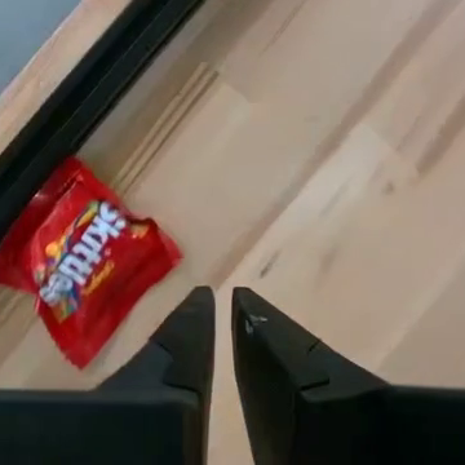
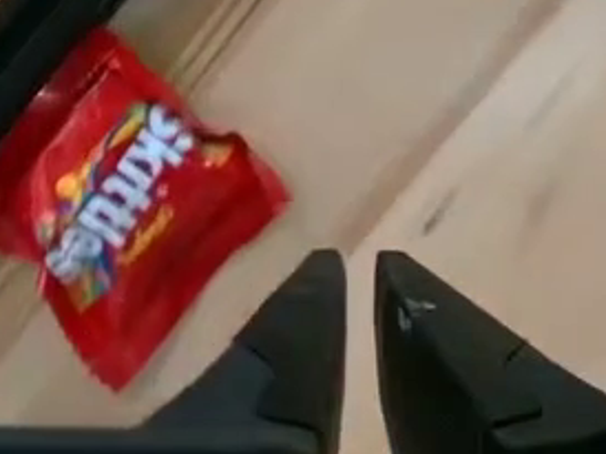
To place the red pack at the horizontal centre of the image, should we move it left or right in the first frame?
right
